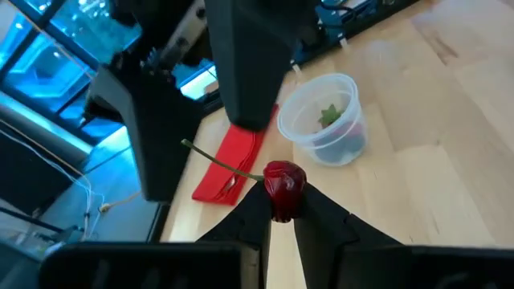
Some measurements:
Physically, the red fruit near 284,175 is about 2.2 cm in length.
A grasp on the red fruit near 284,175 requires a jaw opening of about 1.2 cm.
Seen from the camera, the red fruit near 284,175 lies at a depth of 9.4 cm.
